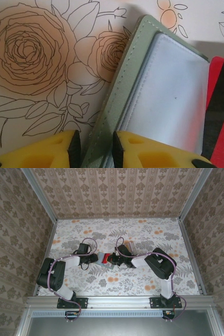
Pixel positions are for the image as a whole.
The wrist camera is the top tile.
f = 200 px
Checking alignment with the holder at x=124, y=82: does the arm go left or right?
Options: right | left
right

